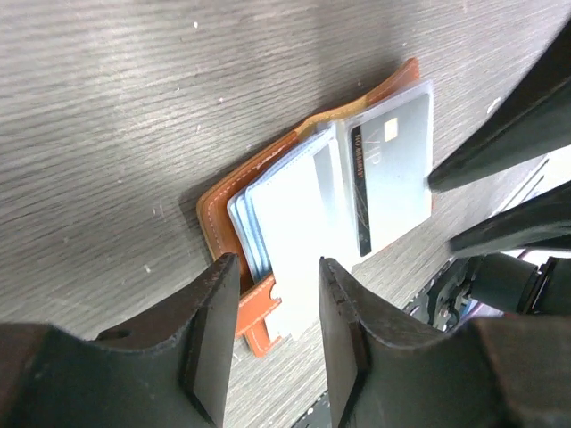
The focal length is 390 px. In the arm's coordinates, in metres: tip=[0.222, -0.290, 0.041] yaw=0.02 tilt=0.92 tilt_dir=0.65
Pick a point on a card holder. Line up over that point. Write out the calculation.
Card holder: at (259, 303)
Where the gripper would land: (255, 252)
Offset right in the picture ≈ 0.000 m
Offset up in the picture ≈ -0.025 m
Picture right, in the arm's axes = (cos(yaw), sin(yaw)) = (cos(0.02), sin(0.02)) = (1.000, 0.020)
Picture up, in the arm's axes = (-sin(yaw), cos(yaw)) = (-0.020, 1.000)
Move = offset right × picture right + offset up × picture up = 0.000 × (1.000, 0.020) + (-0.025) × (-0.020, 1.000) = (0.001, -0.025) m
New position = tip + move = (0.222, -0.290) + (0.001, -0.025) = (0.223, -0.315) m
Distance to move = √(0.001² + (-0.025)²) = 0.025 m
Lined up to begin with (within 0.02 m)? 0.025 ≥ 0.02, so no
